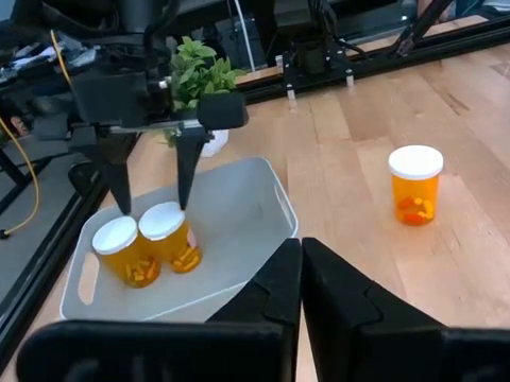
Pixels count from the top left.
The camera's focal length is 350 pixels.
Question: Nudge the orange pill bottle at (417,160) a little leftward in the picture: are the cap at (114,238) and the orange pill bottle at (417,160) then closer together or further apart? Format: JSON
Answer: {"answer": "closer together"}

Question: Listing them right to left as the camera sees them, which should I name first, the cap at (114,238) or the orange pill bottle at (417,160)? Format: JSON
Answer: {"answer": "the orange pill bottle"}

